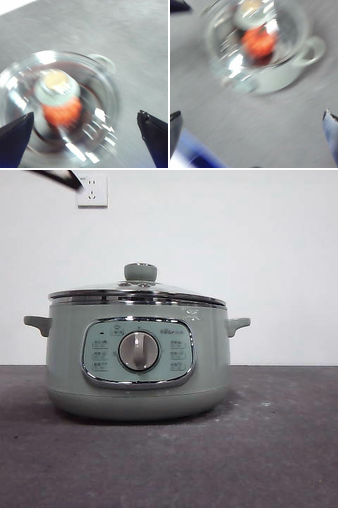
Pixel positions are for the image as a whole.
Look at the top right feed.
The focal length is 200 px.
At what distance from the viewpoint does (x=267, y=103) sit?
20.10 inches

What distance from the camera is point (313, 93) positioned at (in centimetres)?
50.9

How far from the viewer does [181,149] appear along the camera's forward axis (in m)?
0.484

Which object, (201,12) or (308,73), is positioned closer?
(308,73)

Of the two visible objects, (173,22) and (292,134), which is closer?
(292,134)

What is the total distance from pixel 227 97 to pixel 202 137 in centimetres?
11.2

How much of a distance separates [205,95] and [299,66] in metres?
0.263

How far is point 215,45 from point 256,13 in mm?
126

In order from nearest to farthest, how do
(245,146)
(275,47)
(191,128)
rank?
(245,146) → (191,128) → (275,47)

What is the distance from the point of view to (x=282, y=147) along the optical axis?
460 mm

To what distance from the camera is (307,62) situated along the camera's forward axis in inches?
16.30

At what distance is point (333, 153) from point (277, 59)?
1.390 feet

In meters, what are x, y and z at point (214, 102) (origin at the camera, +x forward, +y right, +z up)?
(0.528, -0.102, -0.048)

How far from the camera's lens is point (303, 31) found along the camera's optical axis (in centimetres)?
43.7

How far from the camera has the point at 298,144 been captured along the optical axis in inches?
18.07

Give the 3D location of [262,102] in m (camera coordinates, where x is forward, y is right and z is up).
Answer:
(0.513, 0.021, -0.047)

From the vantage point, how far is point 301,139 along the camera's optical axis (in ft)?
1.518

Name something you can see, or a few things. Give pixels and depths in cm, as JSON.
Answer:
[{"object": "closed lid", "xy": [223, 29], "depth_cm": 53.1}, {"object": "pot", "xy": [279, 80], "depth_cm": 45.0}]
